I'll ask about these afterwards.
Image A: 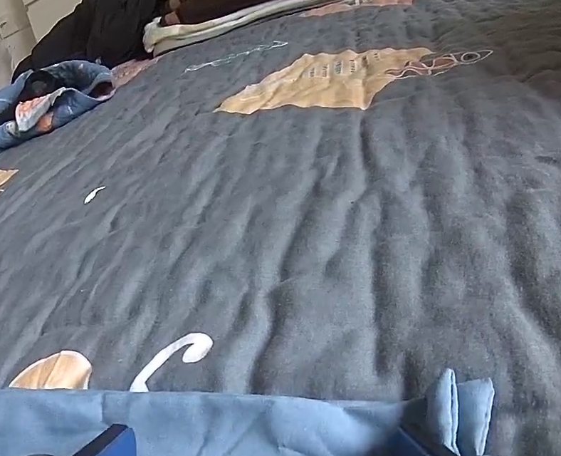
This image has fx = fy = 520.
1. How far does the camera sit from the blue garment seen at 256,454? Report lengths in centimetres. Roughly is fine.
14
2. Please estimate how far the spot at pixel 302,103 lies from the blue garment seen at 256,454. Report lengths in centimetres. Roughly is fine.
36
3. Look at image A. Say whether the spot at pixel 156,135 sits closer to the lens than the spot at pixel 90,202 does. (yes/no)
no
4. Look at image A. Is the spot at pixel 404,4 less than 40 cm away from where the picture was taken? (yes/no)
no
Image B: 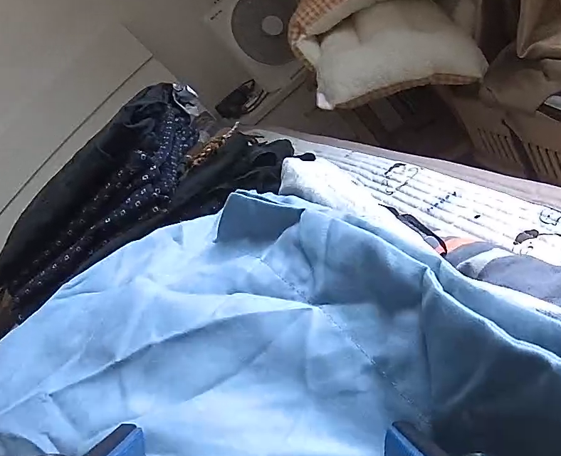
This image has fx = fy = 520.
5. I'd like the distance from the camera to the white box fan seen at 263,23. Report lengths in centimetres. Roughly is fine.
156
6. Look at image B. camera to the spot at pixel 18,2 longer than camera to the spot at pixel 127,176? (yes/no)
yes
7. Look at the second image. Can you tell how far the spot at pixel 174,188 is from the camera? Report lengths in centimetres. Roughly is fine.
51
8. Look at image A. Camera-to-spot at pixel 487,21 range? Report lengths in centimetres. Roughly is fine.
56
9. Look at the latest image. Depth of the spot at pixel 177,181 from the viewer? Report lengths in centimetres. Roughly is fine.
53
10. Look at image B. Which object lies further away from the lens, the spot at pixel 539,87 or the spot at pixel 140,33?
spot at pixel 140,33
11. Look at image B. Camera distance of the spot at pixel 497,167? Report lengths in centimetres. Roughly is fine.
99
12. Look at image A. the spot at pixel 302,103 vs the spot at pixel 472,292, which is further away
spot at pixel 302,103
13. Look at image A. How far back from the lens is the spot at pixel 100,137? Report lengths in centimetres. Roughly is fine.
62
